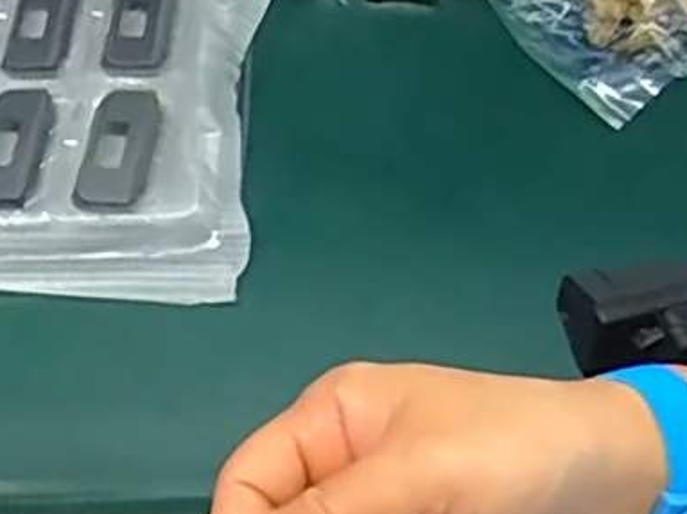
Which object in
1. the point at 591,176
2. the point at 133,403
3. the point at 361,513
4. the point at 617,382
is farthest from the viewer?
the point at 591,176

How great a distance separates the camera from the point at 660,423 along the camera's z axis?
0.307m

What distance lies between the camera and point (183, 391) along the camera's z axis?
0.513 metres

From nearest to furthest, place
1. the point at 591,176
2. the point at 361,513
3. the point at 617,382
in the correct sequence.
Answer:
the point at 361,513
the point at 617,382
the point at 591,176

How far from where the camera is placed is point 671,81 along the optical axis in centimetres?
57.2

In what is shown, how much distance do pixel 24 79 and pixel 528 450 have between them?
406 millimetres

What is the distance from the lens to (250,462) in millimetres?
299

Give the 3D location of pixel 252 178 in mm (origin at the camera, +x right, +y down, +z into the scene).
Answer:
(-50, -43, 555)

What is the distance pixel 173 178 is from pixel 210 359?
0.317 feet

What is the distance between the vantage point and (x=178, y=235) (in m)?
0.527

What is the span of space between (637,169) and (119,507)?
0.325 metres

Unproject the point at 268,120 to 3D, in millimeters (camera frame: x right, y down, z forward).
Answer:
(-44, -79, 586)

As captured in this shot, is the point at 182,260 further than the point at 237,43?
No

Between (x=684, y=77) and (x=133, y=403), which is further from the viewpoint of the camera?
(x=684, y=77)

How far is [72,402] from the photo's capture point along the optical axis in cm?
51.6

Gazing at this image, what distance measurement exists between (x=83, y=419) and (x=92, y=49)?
0.214m

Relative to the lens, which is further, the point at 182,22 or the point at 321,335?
the point at 182,22

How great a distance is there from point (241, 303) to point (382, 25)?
203 mm

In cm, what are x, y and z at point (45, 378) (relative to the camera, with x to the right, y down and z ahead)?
(-15.1, 6.1, 52.4)

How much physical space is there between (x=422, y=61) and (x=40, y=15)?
23.0 cm

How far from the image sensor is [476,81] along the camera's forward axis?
0.598 meters

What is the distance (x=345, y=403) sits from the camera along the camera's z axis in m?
0.302

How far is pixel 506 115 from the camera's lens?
58.9 centimetres
